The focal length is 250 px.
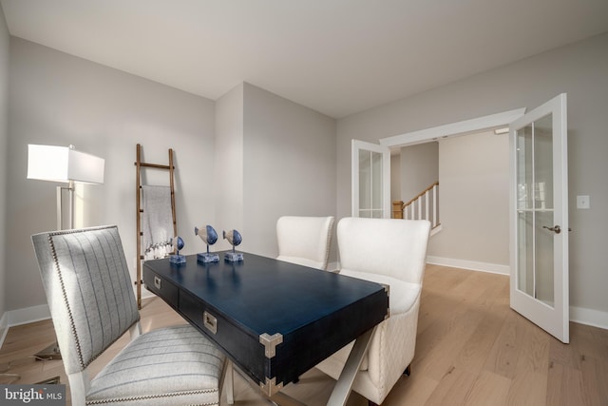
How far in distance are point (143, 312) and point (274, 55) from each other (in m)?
2.95

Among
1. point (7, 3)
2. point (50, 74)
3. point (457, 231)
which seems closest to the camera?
point (7, 3)

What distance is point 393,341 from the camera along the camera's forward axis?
1.25 metres

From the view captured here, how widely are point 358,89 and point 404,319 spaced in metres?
2.93

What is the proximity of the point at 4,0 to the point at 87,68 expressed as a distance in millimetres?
754

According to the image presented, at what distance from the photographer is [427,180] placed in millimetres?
5617

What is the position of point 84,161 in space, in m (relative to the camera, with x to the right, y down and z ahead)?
(-1.66, -0.32, 1.91)

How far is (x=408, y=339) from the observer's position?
1.43m

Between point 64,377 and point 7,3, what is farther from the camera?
point 7,3

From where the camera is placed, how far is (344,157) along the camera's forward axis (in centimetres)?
430

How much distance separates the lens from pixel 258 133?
3221mm

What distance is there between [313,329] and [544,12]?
2951 mm

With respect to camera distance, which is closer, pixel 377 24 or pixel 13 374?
pixel 13 374

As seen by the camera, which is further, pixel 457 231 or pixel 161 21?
pixel 457 231

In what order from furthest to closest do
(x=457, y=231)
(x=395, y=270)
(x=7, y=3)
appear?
(x=457, y=231) > (x=7, y=3) > (x=395, y=270)

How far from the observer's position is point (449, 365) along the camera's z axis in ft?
5.61

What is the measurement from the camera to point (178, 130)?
3238mm

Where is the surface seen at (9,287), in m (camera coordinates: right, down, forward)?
(-2.65, 0.76, 2.27)

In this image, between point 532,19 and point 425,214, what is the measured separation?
3.57 m

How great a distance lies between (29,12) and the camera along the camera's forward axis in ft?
6.55

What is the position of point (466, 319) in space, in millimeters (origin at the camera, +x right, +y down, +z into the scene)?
(1554, 1114, 2404)

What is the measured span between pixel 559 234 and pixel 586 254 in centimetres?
63

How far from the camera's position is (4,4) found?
192 centimetres
